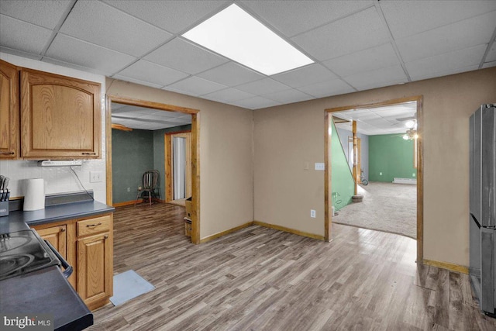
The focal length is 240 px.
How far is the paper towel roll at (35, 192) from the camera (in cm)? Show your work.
Edges: (33, 178), (33, 211)
True span ≈ 30.3 cm
Span in the image = 211 − 178 = 33 px
Depth = focal length × true span / span in the image = 240 × 30.3 / 33 = 220.4 cm
